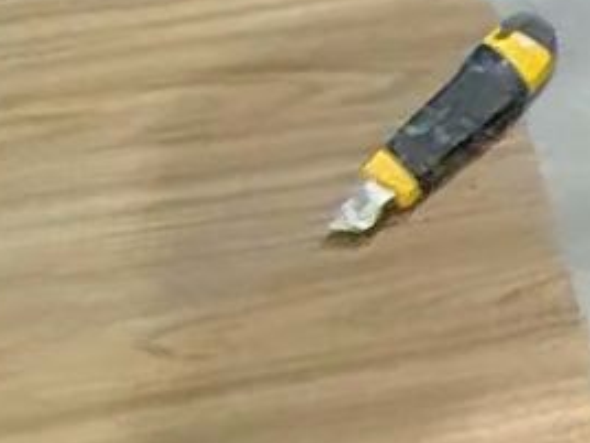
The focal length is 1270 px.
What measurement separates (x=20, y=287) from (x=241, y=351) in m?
0.119

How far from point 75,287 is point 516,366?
212mm

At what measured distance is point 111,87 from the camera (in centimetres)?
71.6

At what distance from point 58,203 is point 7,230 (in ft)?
0.089

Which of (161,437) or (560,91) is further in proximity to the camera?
(560,91)

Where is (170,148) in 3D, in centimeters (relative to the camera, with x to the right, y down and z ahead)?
(-6.4, -3.8, 67.4)

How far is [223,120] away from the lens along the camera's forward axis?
2.228 feet

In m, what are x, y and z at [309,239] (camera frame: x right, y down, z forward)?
(0.007, 0.008, 0.601)

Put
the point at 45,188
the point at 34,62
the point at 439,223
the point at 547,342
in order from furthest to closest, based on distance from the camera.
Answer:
the point at 34,62 → the point at 45,188 → the point at 439,223 → the point at 547,342

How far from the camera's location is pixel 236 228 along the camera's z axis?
62.0cm

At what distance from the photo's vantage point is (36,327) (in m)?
0.600

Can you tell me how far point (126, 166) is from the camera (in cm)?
66.9

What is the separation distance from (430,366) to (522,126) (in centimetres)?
14.4

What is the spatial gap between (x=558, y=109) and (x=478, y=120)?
0.042 m

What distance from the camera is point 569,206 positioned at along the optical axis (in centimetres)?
59.7

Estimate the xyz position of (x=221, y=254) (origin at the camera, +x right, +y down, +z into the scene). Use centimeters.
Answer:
(-3.4, 1.5, 61.1)

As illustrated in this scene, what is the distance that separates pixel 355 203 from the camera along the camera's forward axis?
1.986 ft

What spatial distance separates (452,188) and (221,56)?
175mm

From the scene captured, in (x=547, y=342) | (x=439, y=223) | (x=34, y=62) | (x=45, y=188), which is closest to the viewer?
(x=547, y=342)

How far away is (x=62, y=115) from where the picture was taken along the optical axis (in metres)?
0.700

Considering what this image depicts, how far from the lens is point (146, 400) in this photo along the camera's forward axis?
1.847 feet

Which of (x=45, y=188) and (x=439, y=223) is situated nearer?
(x=439, y=223)

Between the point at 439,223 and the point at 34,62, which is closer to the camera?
the point at 439,223
